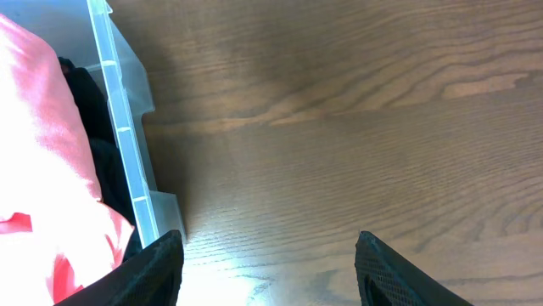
How far is it from the fingertips to the pink garment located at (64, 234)? A rough figure will do. Say it as you would aloud.
Answer:
Six inches.
Forward distance along the gripper's axis, fingertips to the container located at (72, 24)? A rough figure will do. Say it as you would aloud.
Answer:
Eight inches.
Operator check: the container left or right of TCP?
Answer:
Left.
From the hand camera, give the container's vertical offset from the gripper centerline. A rough figure will do. Say it as you would aloud.
Answer:
Three inches up.
